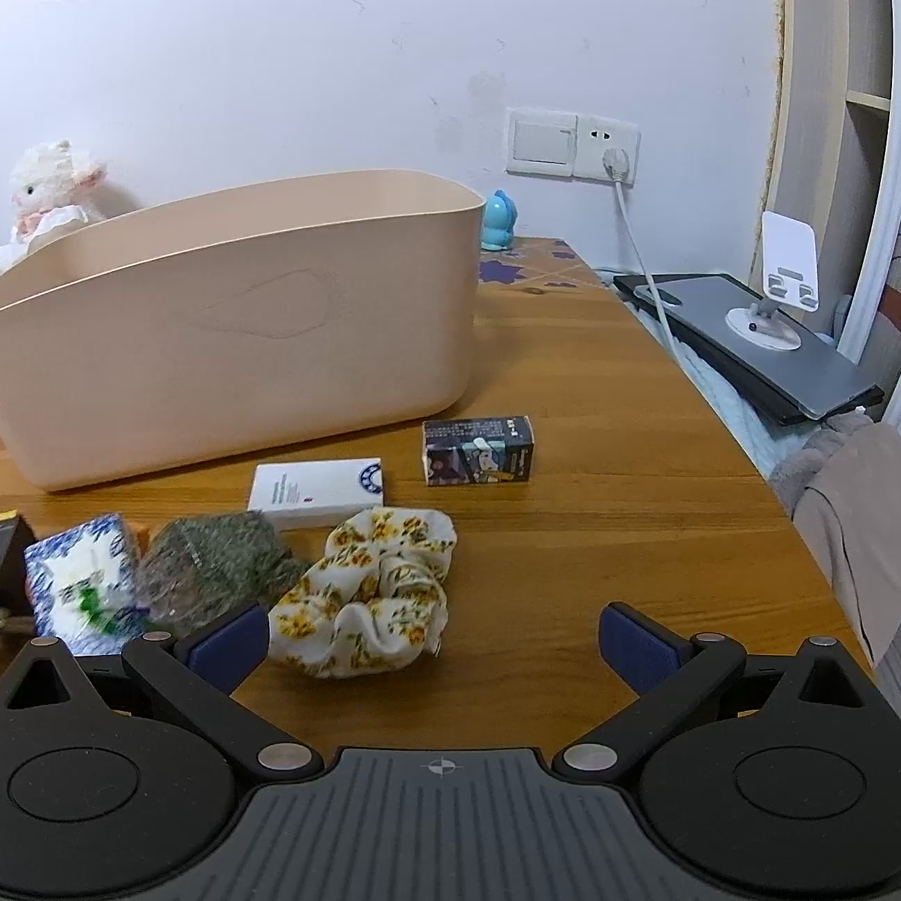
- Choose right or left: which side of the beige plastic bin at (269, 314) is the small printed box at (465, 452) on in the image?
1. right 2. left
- 1. right
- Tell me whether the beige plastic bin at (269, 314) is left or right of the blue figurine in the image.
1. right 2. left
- 2. left
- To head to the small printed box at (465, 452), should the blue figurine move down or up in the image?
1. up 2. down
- 2. down
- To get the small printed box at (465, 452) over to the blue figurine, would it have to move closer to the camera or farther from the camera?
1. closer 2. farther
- 2. farther
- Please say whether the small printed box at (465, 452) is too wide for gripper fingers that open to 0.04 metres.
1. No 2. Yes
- 1. No
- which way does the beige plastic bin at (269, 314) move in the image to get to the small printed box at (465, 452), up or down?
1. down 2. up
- 1. down
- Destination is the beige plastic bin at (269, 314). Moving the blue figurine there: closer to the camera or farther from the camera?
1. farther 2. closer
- 2. closer
